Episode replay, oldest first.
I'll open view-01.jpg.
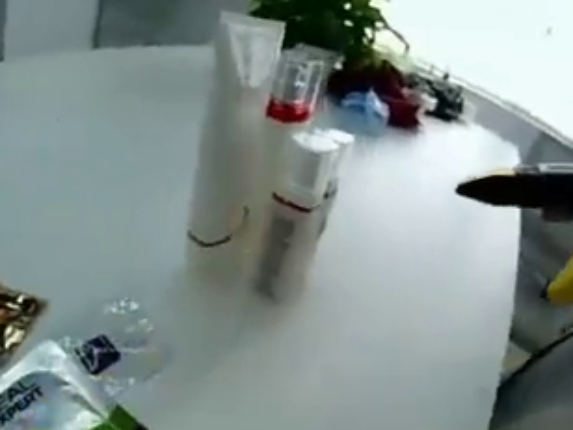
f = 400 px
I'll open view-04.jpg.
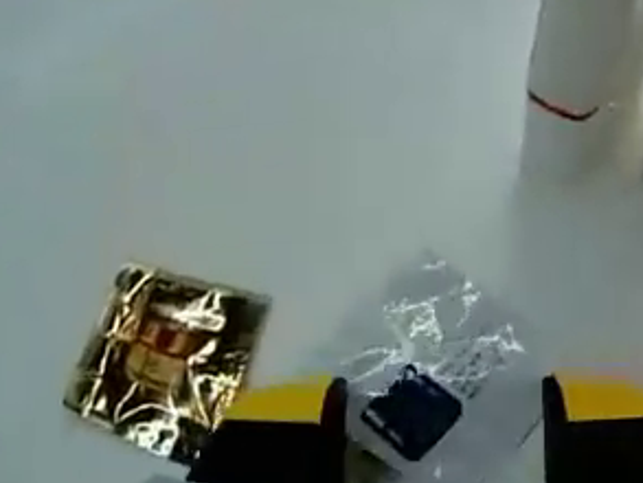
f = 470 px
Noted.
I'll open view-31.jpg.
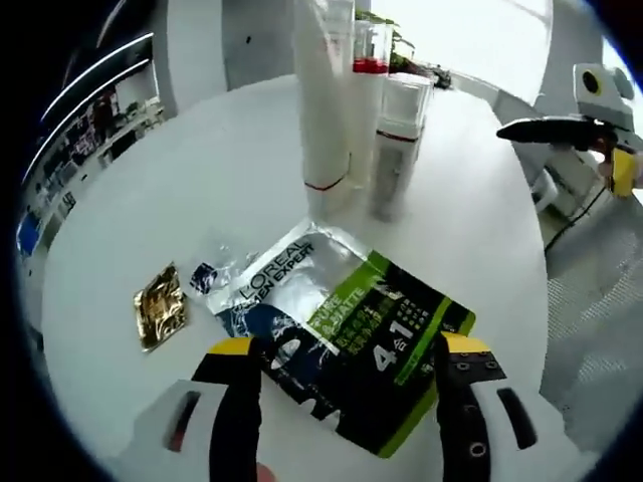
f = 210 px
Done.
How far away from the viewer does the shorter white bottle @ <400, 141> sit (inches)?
4.8
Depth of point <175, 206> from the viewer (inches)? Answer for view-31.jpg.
7.9
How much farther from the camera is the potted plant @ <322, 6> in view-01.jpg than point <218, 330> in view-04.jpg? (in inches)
28.3
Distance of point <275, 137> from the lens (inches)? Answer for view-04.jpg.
7.8
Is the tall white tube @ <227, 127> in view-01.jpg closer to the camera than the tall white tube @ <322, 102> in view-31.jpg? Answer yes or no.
No.
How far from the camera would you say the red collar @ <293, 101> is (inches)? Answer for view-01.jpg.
10.9
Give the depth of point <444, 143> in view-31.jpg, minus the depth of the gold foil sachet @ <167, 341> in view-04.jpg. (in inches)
6.4
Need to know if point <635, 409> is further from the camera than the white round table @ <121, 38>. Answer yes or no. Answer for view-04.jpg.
No.
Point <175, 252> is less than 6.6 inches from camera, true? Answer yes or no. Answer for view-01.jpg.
No.
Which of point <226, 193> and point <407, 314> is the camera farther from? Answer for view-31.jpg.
point <226, 193>
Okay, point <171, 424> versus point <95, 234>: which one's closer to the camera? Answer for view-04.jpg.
point <171, 424>
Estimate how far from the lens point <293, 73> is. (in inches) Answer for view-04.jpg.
8.7
